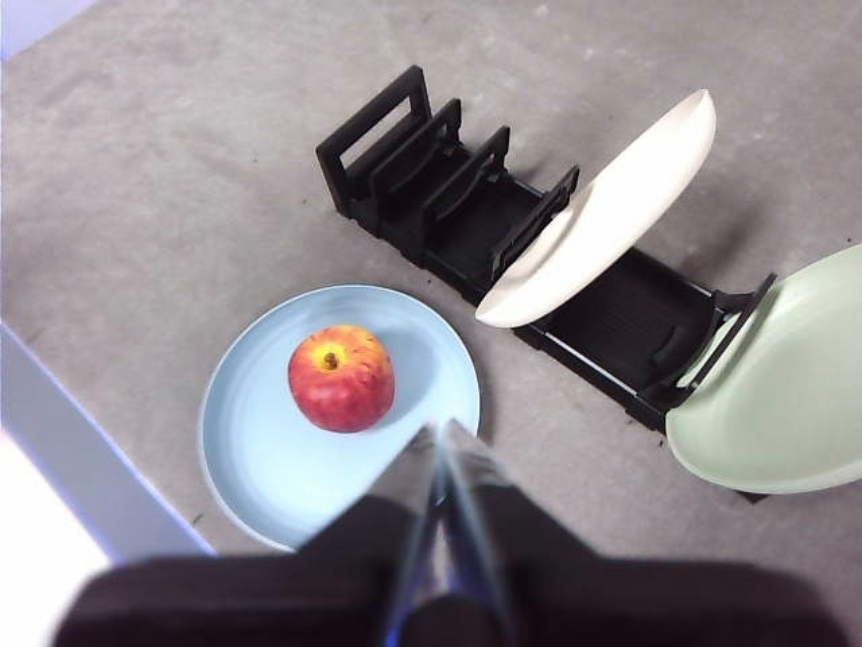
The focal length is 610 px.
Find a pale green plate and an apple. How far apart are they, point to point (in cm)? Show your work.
Pale green plate: pixel (771, 425), depth ≈ 36.1 cm
Apple: pixel (340, 370), depth ≈ 38.9 cm
Gap across the image ≈ 26.2 cm
Depth gap = 38.9 - 36.1 = 2.8 cm
Distance = √(gap across the image² + depth gap²) = √(26.2² + 2.8²) = 26.3 cm
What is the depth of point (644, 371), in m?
0.45
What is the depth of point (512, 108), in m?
0.58
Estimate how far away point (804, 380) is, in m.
0.38
